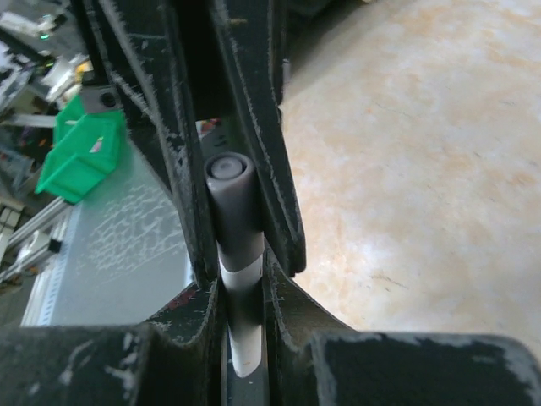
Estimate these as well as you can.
(1) Next: depth of the point at <257, 263> minus depth of the point at <189, 315>. Say it as you would aloud.
Solution: twenty-two millimetres
(2) Quick sanity check: the point at <258, 233> more than 200 millimetres out from the camera?
Solution: no
(3) So which is further, the point at <42, 183> or the point at <467, 216>?
Solution: the point at <42, 183>
(4) From the camera, how far is the point at <4, 178>? Say it as you would aloud.
Solution: three thousand two hundred ninety-eight millimetres
(5) What distance separates the point at <368, 170> from the camera? Say it as you would aloud.
Solution: three hundred fifty-two millimetres
(6) How long would a straight line from the point at <4, 178> to the point at <258, 233> be? Say it as you would aloud.
Solution: four thousand fifty-seven millimetres
(7) Could you tell me how far apart the point at <189, 315> and the point at <368, 170> really are? Say it as you would aloud.
Solution: two hundred ninety-nine millimetres
